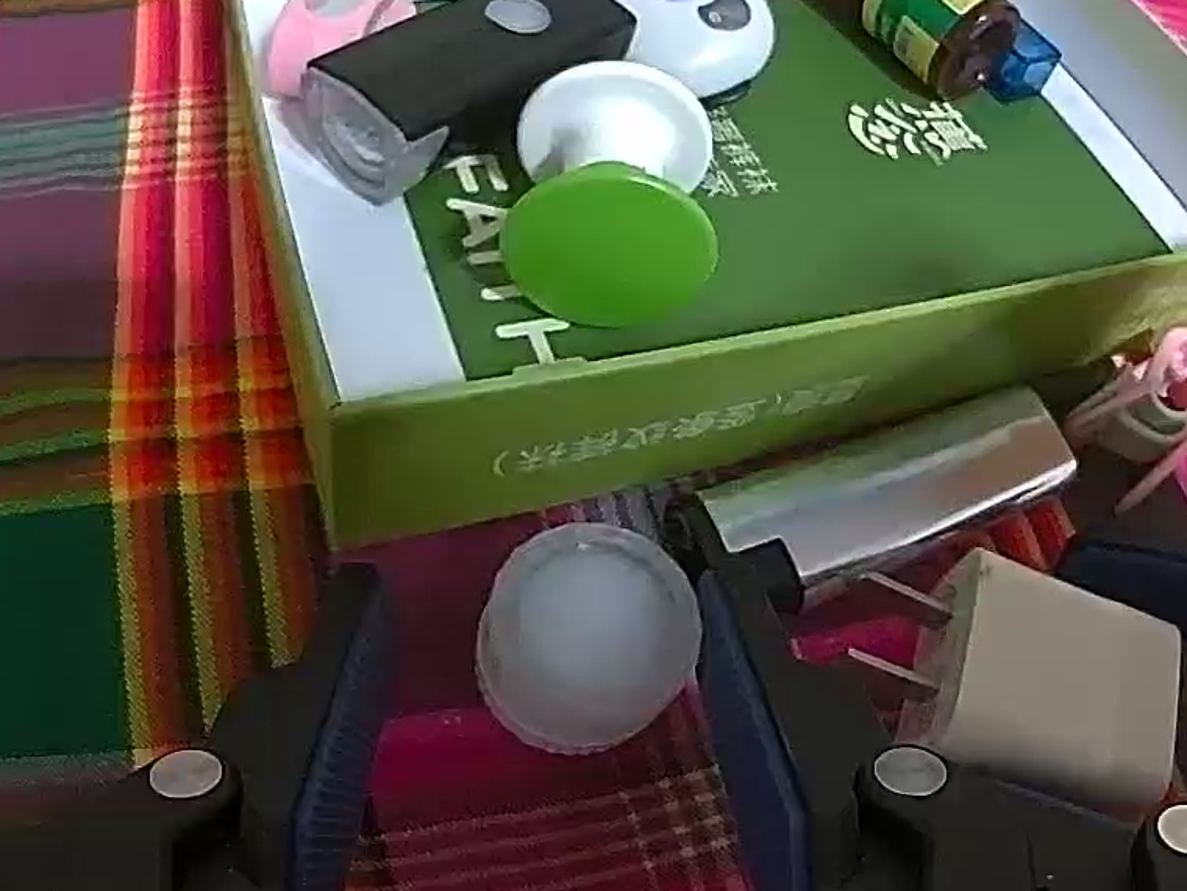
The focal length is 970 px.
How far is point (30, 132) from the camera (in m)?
0.172
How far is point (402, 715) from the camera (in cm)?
11.9
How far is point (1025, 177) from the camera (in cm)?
21.4
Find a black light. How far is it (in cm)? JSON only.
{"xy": [477, 61], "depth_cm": 16.6}
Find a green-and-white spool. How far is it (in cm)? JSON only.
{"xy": [617, 202], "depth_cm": 13.8}
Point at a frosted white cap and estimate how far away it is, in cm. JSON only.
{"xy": [586, 635], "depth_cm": 11.2}
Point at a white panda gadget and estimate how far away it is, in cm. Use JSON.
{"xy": [695, 14], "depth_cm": 19.6}
